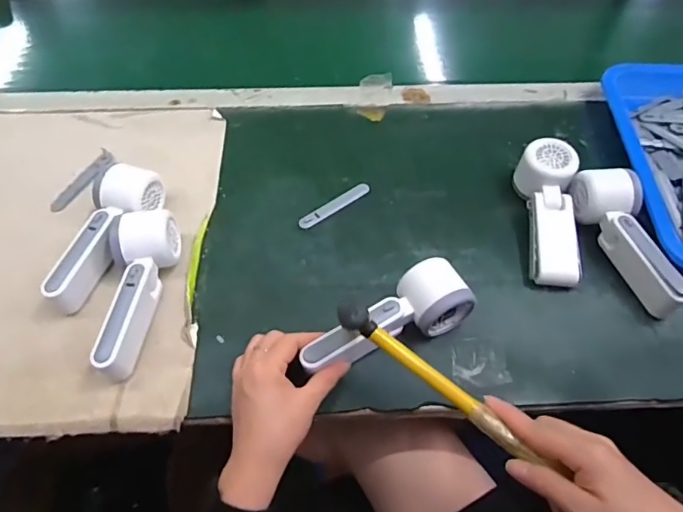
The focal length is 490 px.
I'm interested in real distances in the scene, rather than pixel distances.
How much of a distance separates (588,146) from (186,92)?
0.527 meters

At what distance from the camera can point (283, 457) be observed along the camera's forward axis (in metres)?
0.374

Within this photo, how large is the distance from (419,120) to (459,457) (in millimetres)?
405

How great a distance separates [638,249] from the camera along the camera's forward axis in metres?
0.473

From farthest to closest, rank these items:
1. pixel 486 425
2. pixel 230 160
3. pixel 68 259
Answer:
pixel 230 160 > pixel 68 259 > pixel 486 425

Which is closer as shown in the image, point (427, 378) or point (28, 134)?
point (427, 378)

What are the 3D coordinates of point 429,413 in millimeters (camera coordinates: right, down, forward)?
(77, 139, 431)

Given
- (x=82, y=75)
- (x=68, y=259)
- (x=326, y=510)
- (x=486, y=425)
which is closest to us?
(x=486, y=425)

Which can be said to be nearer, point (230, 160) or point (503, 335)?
point (503, 335)

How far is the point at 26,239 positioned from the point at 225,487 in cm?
35.3

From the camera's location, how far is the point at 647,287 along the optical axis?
47.4cm

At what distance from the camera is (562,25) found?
145.0 centimetres

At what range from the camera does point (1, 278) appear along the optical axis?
493mm

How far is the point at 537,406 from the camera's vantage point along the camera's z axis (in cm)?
42.9

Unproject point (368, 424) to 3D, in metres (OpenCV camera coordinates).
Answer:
(0.028, 0.175, 0.509)

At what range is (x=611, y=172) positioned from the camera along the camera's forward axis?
0.510m

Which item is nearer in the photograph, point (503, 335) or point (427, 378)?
point (427, 378)

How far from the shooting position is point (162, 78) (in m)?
0.681

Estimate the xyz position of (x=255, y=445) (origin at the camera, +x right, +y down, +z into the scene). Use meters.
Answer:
(-0.066, 0.145, 0.374)

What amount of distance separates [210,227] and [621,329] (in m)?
0.436

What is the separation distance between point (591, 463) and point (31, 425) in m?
0.443

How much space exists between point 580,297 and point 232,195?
15.41 inches

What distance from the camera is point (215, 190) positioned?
0.572 meters
